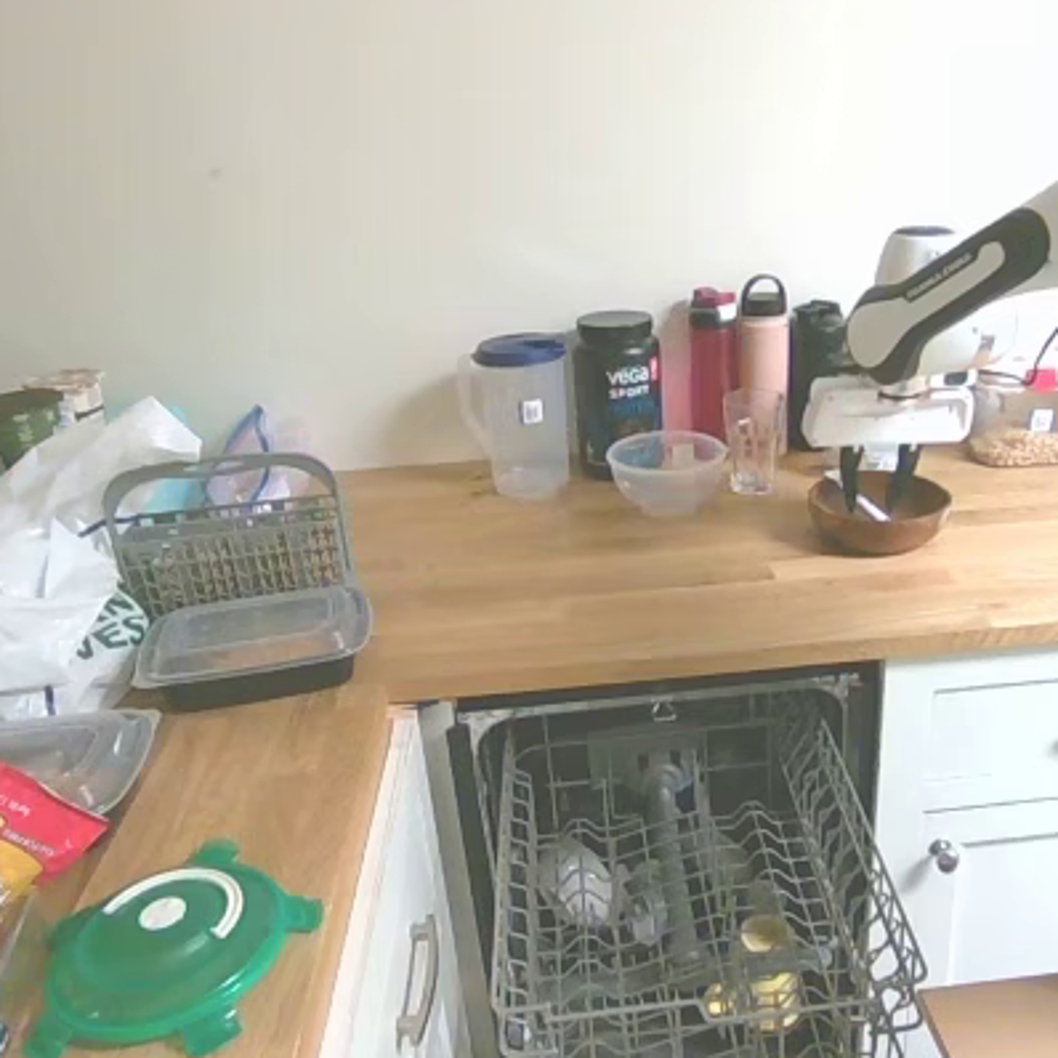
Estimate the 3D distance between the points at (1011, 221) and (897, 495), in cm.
45.5
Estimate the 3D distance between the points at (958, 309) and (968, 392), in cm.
27.8
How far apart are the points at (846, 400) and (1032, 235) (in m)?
0.34
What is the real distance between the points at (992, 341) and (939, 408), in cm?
17.6
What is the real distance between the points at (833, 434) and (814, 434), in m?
0.02
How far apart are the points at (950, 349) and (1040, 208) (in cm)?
18.3
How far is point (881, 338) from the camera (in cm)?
102.8
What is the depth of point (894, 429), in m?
1.23
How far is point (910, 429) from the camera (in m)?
1.23
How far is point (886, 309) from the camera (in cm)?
102.1
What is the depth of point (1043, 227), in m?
0.88
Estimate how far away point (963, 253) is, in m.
0.94
